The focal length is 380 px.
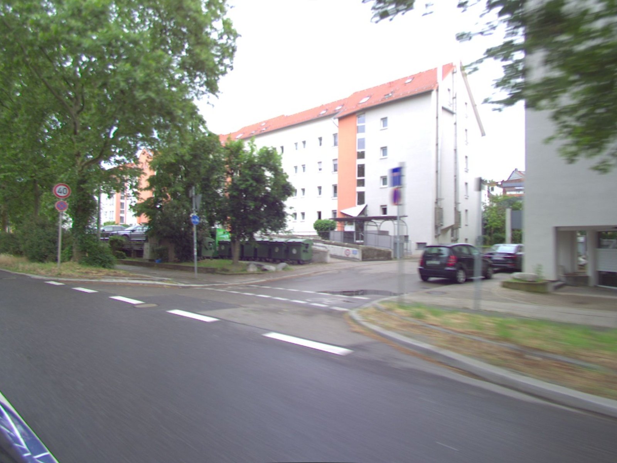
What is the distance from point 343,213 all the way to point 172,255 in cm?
1680

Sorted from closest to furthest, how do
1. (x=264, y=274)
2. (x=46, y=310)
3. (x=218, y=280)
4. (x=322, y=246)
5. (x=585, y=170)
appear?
(x=46, y=310), (x=585, y=170), (x=218, y=280), (x=264, y=274), (x=322, y=246)

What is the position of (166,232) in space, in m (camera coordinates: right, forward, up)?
(-8.16, 22.27, -0.06)

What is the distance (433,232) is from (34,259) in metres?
27.7

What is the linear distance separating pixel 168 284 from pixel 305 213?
98.4 ft

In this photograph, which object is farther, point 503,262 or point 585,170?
point 503,262

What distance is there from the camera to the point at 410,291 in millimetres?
12808

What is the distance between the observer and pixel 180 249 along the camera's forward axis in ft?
76.9

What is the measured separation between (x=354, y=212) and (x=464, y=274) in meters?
21.8

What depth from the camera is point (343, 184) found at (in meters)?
37.8

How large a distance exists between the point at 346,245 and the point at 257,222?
494 inches

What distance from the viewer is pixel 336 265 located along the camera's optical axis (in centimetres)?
2185

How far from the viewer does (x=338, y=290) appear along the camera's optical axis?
13484 mm

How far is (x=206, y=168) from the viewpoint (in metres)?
18.7

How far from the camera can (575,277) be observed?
52.5ft

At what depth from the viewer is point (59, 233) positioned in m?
20.1

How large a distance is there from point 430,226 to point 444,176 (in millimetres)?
4686

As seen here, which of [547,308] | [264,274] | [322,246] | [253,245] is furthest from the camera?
[322,246]

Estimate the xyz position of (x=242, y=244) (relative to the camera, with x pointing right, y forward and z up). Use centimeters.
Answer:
(-360, 2100, -70)

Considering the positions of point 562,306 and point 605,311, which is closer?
point 605,311

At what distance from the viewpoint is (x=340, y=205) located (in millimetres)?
37799

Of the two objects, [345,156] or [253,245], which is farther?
[345,156]

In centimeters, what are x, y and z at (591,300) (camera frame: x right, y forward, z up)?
(859, 1154, -203)
